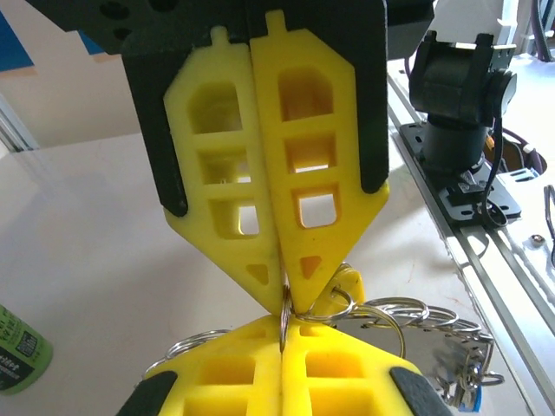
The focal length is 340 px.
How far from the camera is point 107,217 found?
454mm

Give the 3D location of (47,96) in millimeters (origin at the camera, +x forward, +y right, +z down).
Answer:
(678, -464, -223)

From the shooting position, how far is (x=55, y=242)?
0.43 metres

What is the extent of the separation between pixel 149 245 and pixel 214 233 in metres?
0.35

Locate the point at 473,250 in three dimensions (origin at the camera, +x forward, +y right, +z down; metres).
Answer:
(0.317, 0.183, 0.040)

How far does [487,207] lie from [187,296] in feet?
1.01

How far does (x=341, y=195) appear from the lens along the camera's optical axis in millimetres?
74

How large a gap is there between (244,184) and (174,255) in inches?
12.90

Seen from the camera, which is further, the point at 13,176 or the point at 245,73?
the point at 13,176

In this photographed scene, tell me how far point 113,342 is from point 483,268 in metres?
0.34

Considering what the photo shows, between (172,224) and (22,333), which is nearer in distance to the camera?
(172,224)

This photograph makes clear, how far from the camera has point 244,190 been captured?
0.244ft

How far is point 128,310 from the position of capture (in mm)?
331

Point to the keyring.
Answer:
(414,315)

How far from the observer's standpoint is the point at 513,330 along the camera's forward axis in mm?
256

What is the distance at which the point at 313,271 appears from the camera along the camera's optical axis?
8.0cm

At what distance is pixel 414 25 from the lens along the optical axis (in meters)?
0.10

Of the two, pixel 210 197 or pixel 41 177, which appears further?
pixel 41 177

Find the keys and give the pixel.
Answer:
(468,401)
